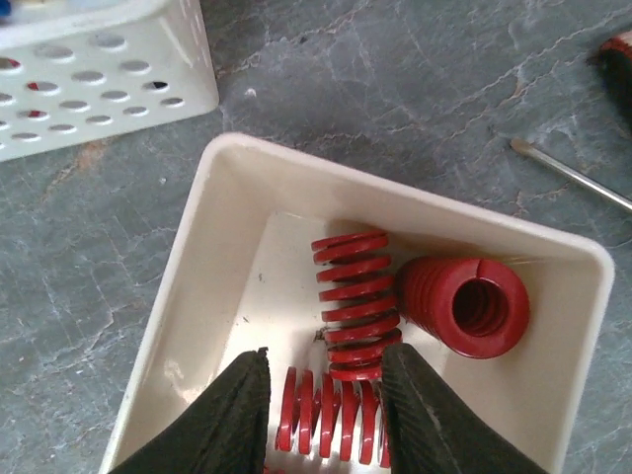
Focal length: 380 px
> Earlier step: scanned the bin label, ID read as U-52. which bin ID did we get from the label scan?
The label scan gave bin ID U-52.
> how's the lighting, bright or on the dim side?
A bit dim, but usable
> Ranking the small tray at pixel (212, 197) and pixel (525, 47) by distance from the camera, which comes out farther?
pixel (525, 47)
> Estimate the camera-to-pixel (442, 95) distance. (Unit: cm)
17.1
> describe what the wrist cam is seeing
Black gripper fingers are over a cream bin holding red coil springs, with a white perforated basket and a thin metal shaft nearby on a dark stone-look surface.
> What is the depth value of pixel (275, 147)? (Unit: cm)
9.8
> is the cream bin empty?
No, it isn't
